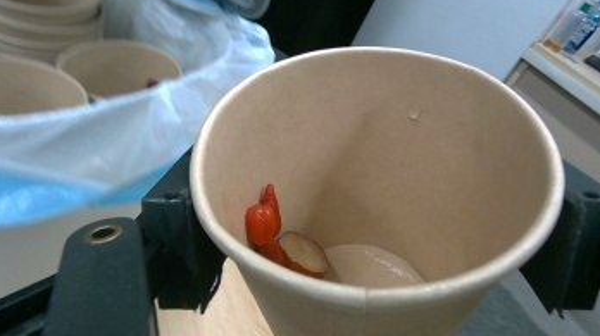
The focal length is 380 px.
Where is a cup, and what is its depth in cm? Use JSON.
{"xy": [400, 149], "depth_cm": 12.6}
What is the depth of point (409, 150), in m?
0.124
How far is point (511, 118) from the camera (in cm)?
8.5
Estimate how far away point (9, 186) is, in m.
0.162
